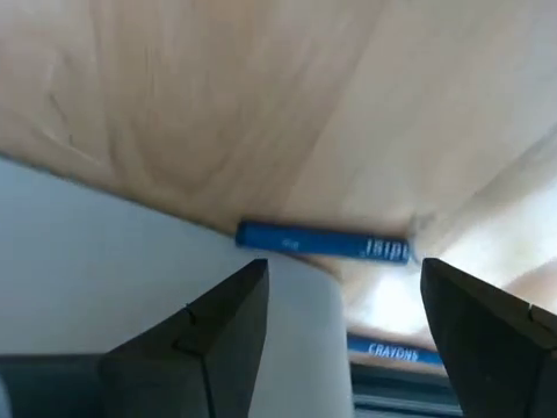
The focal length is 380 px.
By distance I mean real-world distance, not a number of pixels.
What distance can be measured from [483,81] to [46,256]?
102 millimetres

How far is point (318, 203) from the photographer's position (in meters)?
0.102

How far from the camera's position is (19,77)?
0.079 metres

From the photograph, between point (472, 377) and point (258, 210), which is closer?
point (472, 377)

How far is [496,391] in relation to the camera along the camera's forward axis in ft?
0.221

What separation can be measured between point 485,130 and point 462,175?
0.047ft

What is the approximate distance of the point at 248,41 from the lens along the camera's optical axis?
0.222 ft

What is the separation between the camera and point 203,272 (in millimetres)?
108

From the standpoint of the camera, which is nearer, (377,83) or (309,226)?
(377,83)

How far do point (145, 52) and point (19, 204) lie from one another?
5.2 centimetres

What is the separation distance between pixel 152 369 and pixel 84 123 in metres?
0.063

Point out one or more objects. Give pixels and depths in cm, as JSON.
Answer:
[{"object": "short dark blue pen", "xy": [324, 243], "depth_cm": 11.2}]

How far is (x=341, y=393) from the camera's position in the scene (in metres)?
0.112

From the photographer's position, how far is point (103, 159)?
0.096 metres

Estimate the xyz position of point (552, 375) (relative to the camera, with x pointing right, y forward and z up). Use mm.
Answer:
(42, 53, -25)

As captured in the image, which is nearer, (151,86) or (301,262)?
(151,86)

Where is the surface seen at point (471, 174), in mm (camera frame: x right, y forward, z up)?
(47, 88, 8)

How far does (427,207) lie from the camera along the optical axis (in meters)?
0.100
